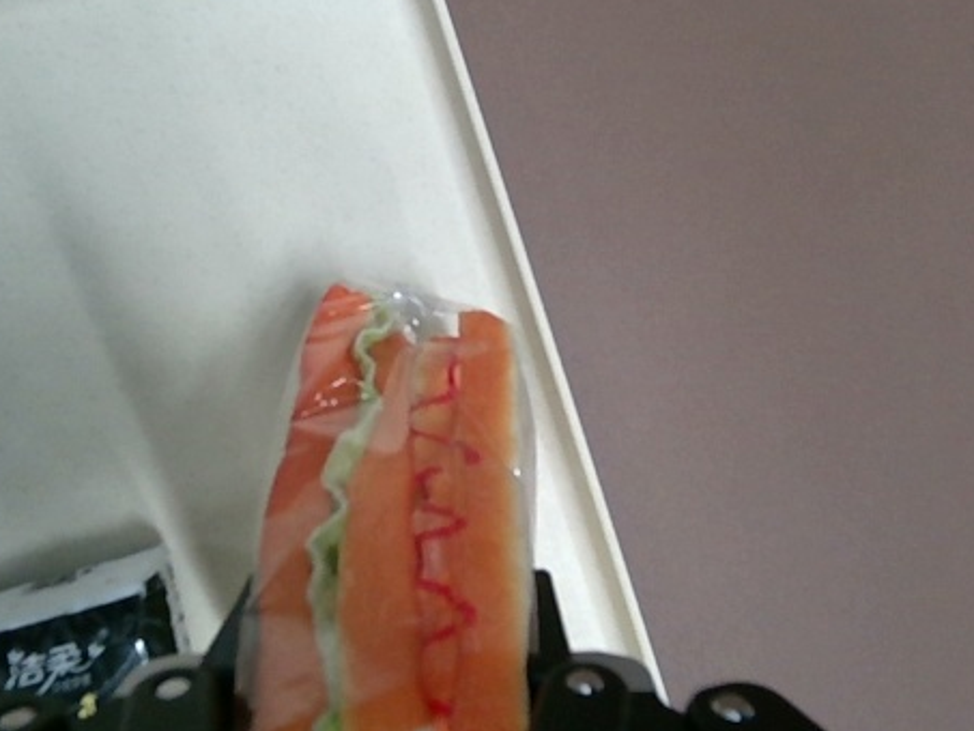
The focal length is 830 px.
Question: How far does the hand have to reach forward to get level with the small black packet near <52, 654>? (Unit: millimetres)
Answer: ~29 millimetres

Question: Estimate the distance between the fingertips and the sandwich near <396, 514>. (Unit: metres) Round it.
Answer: ~0.03 metres

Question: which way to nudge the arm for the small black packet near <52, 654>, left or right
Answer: left

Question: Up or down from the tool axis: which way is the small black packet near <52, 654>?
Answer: down

